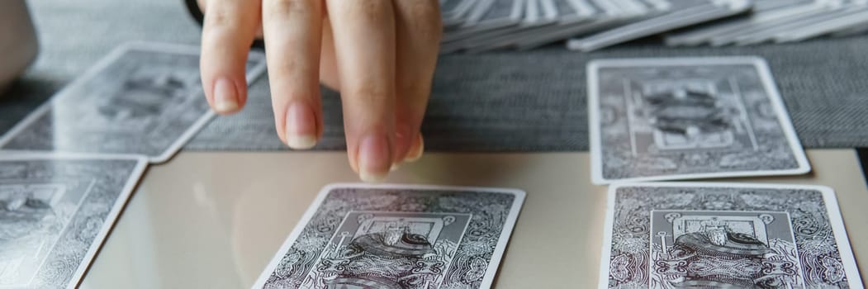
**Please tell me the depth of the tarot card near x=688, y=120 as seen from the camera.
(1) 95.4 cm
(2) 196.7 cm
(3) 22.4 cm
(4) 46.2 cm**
4

